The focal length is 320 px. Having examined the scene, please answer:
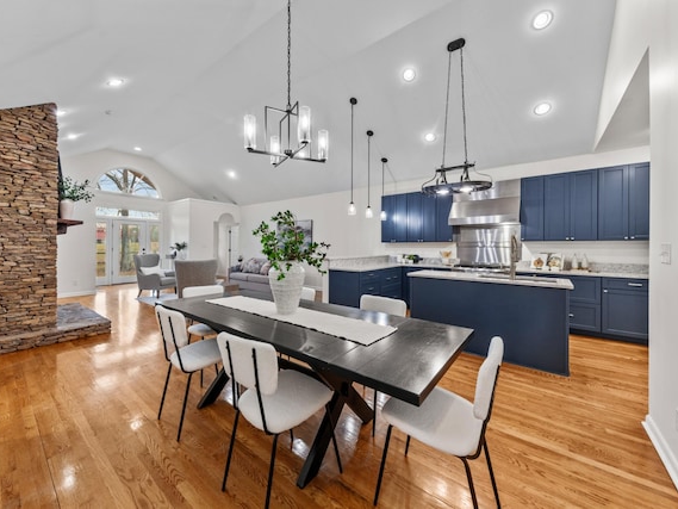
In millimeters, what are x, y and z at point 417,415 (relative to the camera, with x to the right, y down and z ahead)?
(371, 767, 1520)

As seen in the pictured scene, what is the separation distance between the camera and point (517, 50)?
359cm

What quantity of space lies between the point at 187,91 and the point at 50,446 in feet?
16.7

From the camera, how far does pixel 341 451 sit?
1923mm

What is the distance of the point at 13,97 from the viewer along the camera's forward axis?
2.71 metres

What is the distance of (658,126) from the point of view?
1996 millimetres

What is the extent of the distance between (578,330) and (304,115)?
14.9ft

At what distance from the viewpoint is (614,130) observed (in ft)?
12.1

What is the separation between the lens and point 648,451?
197 centimetres

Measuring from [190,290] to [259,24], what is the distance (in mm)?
2821

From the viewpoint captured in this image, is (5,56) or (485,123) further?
(485,123)

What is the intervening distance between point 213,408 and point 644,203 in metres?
5.42

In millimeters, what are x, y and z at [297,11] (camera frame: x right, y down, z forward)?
(-430, -2462, 3183)

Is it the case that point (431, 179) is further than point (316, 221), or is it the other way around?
point (316, 221)

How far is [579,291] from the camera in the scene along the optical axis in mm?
4316

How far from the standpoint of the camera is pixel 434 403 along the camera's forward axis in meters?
1.61

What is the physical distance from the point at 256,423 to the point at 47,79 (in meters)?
3.33

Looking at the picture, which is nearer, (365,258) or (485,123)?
(485,123)

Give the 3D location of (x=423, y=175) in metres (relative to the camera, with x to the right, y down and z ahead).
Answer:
(1.64, -1.54, 6.24)

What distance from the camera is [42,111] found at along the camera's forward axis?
11.9 ft

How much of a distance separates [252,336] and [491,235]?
4.88 metres

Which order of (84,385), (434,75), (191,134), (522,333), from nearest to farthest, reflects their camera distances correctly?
1. (84,385)
2. (522,333)
3. (434,75)
4. (191,134)

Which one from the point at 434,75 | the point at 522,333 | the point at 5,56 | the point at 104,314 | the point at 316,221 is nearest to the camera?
the point at 5,56
